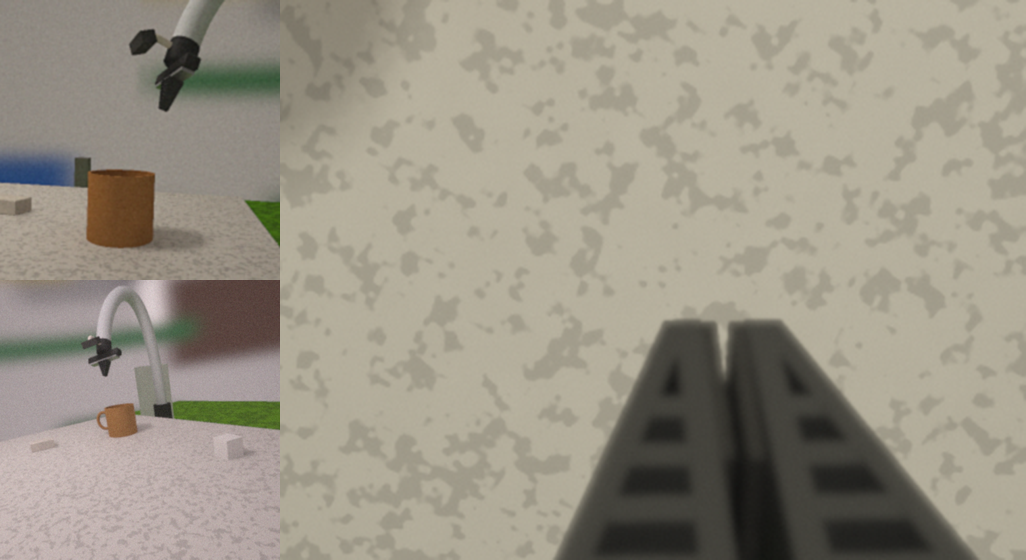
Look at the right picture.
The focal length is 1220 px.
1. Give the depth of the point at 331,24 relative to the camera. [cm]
Close to 29 centimeters.
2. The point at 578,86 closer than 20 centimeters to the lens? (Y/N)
N
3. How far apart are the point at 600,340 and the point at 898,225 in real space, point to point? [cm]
I'd say 8 centimeters.
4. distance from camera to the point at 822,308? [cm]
Around 30 centimeters.
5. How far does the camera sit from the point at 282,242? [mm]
Depth: 303 millimeters.
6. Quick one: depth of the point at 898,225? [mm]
Approximately 292 millimeters.
